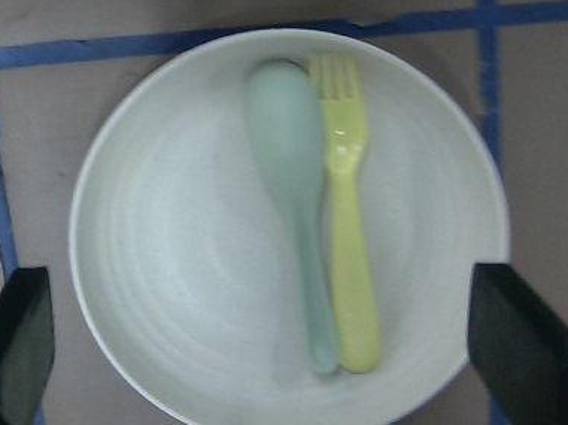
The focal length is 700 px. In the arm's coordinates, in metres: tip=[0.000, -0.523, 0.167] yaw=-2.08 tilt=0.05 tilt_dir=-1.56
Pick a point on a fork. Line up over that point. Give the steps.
Fork: at (334, 72)
Spot straight below the gripper: (226, 126)
Error right in the image ~ 0.049 m
Error up in the image ~ 0.027 m
Image right, in the arm's axes = (cos(yaw), sin(yaw)) = (cos(-2.08), sin(-2.08)) = (-0.487, -0.873)
Image up, in the arm's axes = (-sin(yaw), cos(yaw)) = (0.873, -0.487)
Move = error right * image right + error up * image up = 0.049 * (-0.487, -0.873) + 0.027 * (0.873, -0.487) = (0.000, -0.056) m
Goal = tip + move = (0.000, -0.523) + (0.000, -0.056) = (0.000, -0.579) m
Distance to move = sqrt(0.000**2 + (-0.056)**2) = 0.056 m
Already lined up (within 0.02 m)? 0.056 >= 0.02, so no
